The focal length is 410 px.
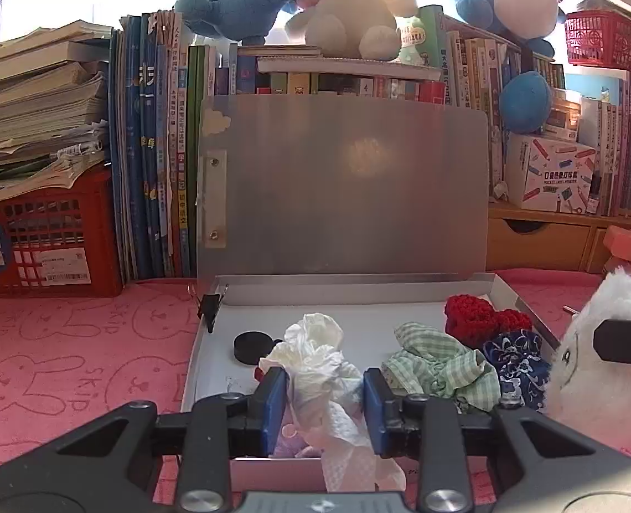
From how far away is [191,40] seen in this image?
1.251 ft

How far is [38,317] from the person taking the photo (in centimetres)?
36.5

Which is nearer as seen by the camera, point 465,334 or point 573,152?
point 465,334

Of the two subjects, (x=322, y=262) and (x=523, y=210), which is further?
(x=523, y=210)

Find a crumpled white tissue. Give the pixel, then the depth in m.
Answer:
(320, 371), 0.143 m

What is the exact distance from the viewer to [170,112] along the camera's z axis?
387 mm

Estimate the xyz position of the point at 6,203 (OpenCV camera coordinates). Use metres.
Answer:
(-0.339, -0.064, 0.360)

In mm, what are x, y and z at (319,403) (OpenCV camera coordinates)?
(1, 51, 138)

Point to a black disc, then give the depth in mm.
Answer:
(252, 346), 328 mm

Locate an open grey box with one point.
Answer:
(365, 293)

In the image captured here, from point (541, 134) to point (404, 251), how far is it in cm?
26.2

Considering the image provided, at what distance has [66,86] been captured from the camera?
1.078ft

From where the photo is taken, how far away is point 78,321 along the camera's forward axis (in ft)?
1.202

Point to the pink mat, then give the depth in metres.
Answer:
[21,365], 0.292 metres

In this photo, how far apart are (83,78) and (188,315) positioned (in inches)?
10.50

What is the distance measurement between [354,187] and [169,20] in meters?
0.261

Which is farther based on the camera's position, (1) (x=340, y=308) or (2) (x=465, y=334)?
(1) (x=340, y=308)

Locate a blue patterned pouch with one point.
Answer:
(514, 360)

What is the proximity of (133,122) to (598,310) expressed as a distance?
16.35 inches

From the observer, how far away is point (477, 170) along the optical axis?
1.420 feet

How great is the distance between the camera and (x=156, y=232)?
42.6 centimetres

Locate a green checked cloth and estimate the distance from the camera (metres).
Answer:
[436, 365], 0.274 metres

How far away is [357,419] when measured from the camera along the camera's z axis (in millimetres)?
135
